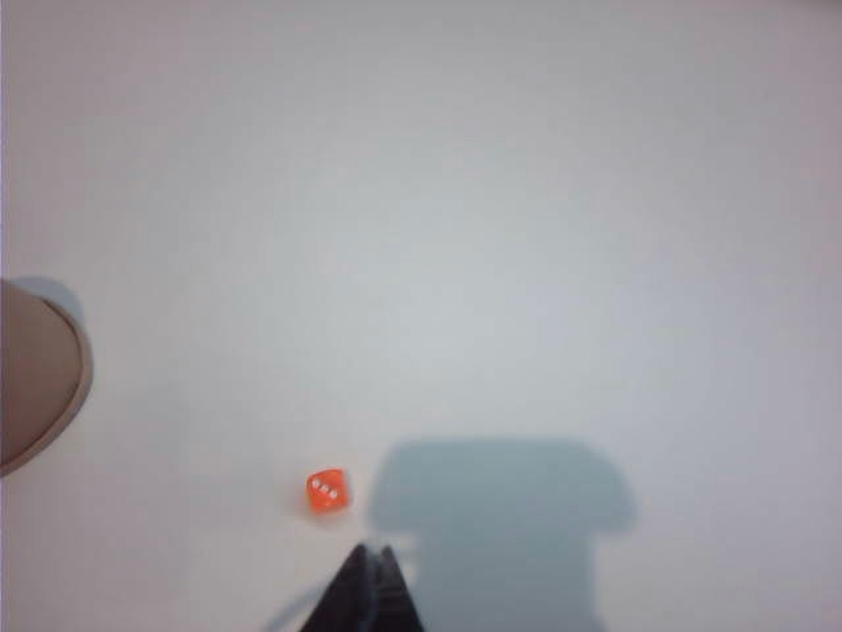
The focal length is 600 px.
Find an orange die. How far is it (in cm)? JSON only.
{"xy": [325, 491], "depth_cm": 19.5}
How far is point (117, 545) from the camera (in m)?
0.200
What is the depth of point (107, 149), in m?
0.270
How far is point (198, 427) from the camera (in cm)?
21.7
